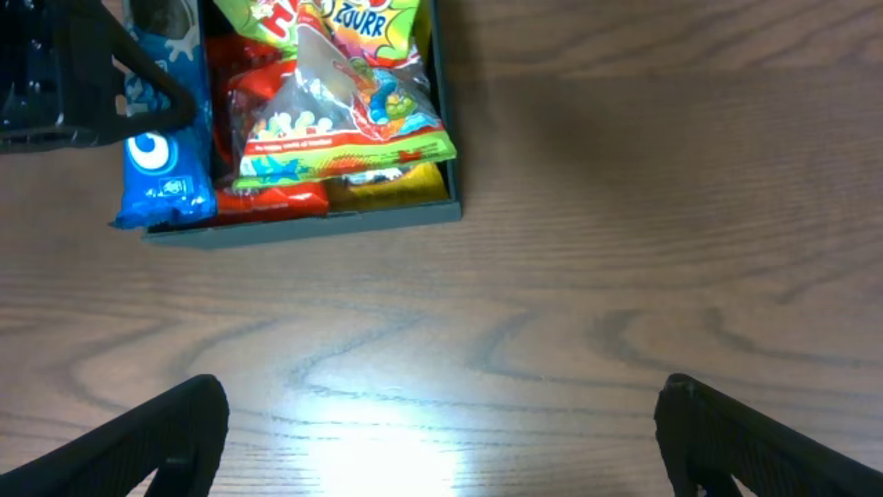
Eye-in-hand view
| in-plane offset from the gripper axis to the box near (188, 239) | 0.163 m to the left, 0.045 m down. |
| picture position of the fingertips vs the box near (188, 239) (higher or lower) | Lower. |
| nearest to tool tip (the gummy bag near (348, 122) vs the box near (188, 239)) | The gummy bag. |
